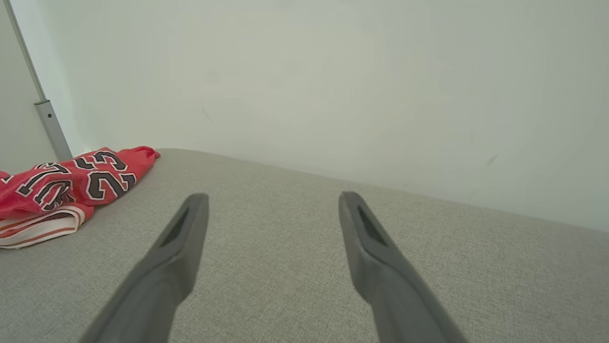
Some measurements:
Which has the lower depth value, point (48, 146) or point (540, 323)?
Of the two, point (48, 146) and point (540, 323), the one nearest the camera is point (540, 323).
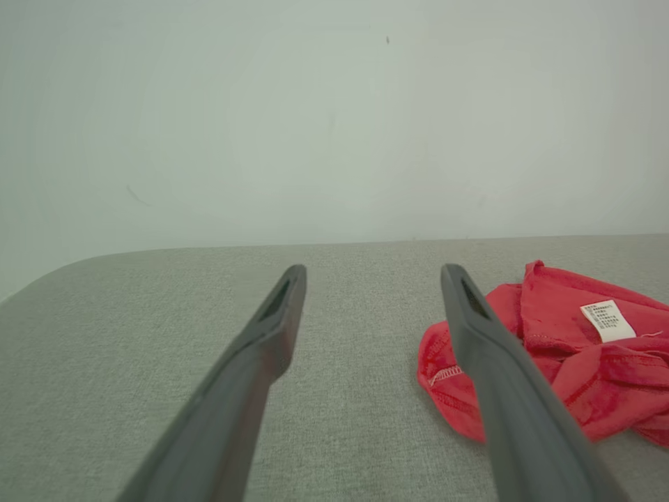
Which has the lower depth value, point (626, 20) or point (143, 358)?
Of the two, point (626, 20) and point (143, 358), the one nearest the camera is point (143, 358).
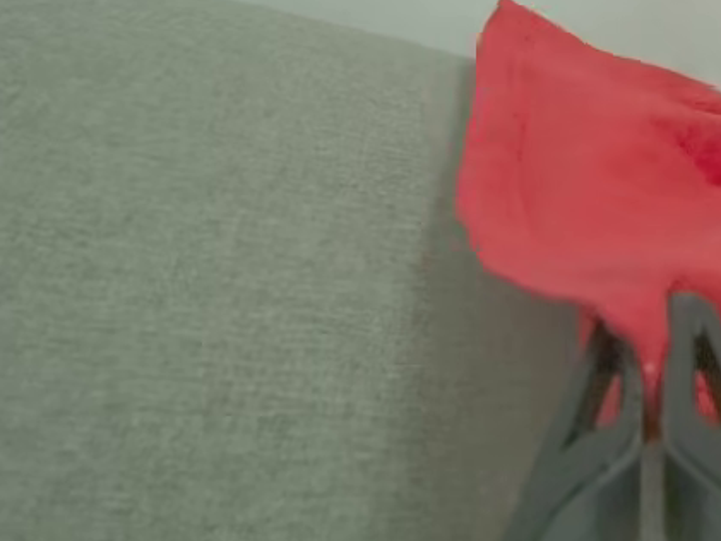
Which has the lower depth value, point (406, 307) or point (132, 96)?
Of the two, point (406, 307) and point (132, 96), the one nearest the camera is point (406, 307).
